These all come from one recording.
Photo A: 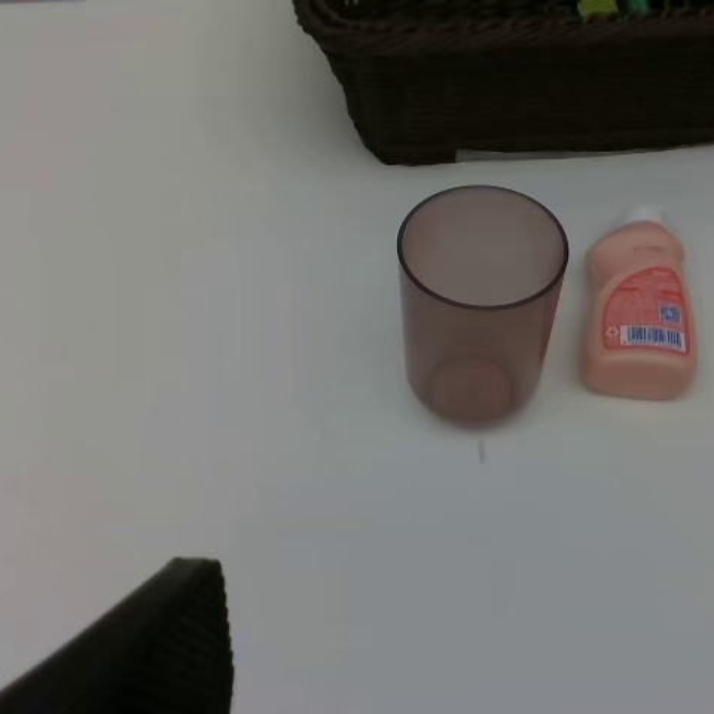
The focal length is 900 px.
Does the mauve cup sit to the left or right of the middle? Right.
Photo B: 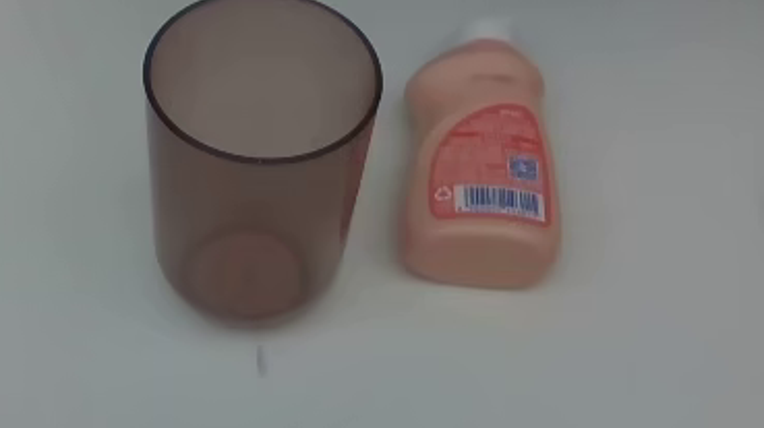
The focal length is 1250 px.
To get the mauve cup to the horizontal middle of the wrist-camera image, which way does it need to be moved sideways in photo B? Right.
